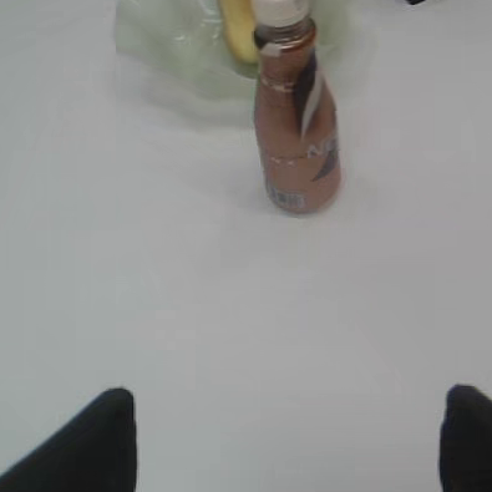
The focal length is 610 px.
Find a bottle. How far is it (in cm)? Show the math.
Location: (295, 106)
Endpoints: (255, 104), (331, 98)
Size in pixels = sqrt((331 - 255)**2 + (104 - 98)**2) = 76 px
True size ~ 5.0 cm
Distance = focal length * true size / size in pixels = 610 * 5.0 / 76 = 40.1 cm
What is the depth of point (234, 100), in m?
0.562
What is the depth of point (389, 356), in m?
0.391
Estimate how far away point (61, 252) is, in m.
0.470
